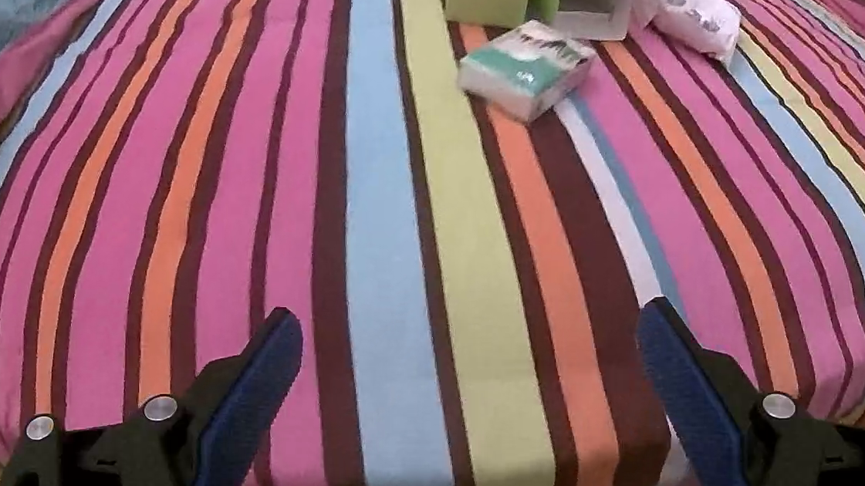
### Before grasping, the arm should get the crumpled white wrapper into the image centre. Should the camera yaw left or right?
1: left
2: right
2: right

### If a scanner bar swept this photo starting at its right side, which would it pass over later, the crumpled white wrapper or the teal-and-white tissue pack?
1: the teal-and-white tissue pack
2: the crumpled white wrapper
1: the teal-and-white tissue pack

